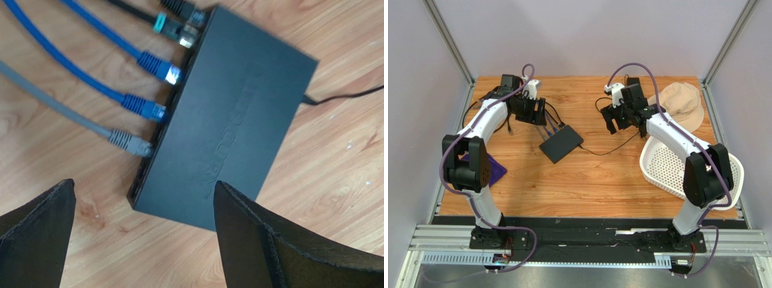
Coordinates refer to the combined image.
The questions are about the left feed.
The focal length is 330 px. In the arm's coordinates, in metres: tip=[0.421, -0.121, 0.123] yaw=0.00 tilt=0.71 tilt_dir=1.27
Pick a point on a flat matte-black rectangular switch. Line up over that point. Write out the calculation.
Flat matte-black rectangular switch: at (230, 127)
Where the gripper would land: (110, 147)
Offset right in the picture ≈ 0.089 m
Offset up in the picture ≈ 0.016 m
Picture right, in the arm's axes = (cos(yaw), sin(yaw)) = (cos(0.00), sin(0.00)) = (1.000, 0.000)
Picture up, in the arm's axes = (-sin(yaw), cos(yaw)) = (0.000, 1.000)
Move = offset right × picture right + offset up × picture up = 0.089 × (1.000, 0.000) + 0.016 × (0.000, 1.000) = (0.089, 0.016) m
Target = tip + move = (0.421, -0.121) + (0.089, 0.016) = (0.510, -0.105) m
Distance to move = √(0.089² + 0.016²) = 0.090 m
Lined up to begin with (within 0.02 m)? 0.090 ≥ 0.02, so no
